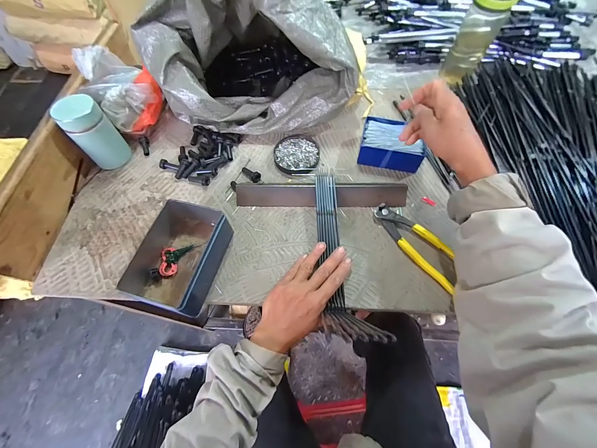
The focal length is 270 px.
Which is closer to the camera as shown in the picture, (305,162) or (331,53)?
(331,53)

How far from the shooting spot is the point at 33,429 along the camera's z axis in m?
1.092

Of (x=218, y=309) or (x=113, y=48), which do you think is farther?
(x=218, y=309)

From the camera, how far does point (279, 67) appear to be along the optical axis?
612 mm

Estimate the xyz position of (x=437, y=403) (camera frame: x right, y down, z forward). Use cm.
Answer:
(25.2, 32.6, 48.9)

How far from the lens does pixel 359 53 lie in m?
0.580

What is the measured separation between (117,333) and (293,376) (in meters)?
0.805

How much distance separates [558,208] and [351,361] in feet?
2.925

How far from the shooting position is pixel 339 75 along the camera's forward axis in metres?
0.487

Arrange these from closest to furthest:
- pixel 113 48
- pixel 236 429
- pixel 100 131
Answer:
pixel 236 429
pixel 100 131
pixel 113 48

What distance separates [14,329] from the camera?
1.325 meters

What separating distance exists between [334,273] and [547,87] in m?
0.524

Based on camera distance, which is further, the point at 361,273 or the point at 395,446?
the point at 395,446

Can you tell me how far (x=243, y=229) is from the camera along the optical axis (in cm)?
44.4

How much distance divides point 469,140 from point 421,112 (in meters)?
0.078

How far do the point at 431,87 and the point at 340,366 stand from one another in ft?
3.372

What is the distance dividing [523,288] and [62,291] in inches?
23.99

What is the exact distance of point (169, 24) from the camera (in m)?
0.458

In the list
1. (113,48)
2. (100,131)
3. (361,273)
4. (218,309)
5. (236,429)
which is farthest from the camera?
(218,309)

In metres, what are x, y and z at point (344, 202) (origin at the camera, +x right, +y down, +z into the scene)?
(0.078, -0.036, 0.459)

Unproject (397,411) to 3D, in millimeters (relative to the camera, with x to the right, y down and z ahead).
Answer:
(178, 338, 486)

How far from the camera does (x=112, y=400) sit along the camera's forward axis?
108.1 cm

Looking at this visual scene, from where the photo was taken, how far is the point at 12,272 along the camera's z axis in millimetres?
388
